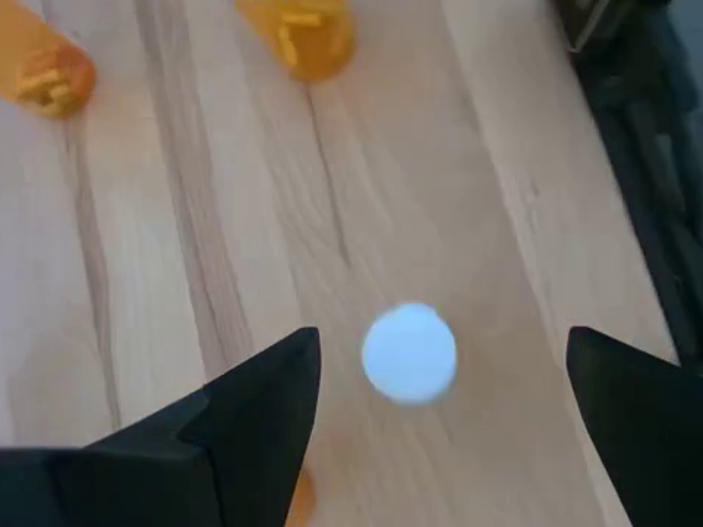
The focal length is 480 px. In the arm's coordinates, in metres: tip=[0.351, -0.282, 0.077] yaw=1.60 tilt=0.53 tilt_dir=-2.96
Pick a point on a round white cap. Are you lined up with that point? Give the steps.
Round white cap: pixel (407, 353)
Spot straight below the gripper: (448, 351)
Gap right in the image: about -0.011 m
Gap up in the image: about 0.000 m
Image right, in the arm's axes = (cos(yaw), sin(yaw)) = (cos(1.60), sin(1.60)) = (-0.029, 1.000)
Image up, in the arm's axes = (-sin(yaw), cos(yaw)) = (-1.000, -0.029)
Move = gap right * image right + gap up * image up = -0.011 * (-0.029, 1.000) + 0.000 * (-1.000, -0.029) = (0.000, -0.011) m
Target = tip + move = (0.351, -0.282) + (0.000, -0.011) = (0.351, -0.293) m
Distance to move = sqrt(0.000^2 + (-0.011)^2) = 0.011 m
Lined up (within 0.02 m)? 0.011 < 0.02, so yes
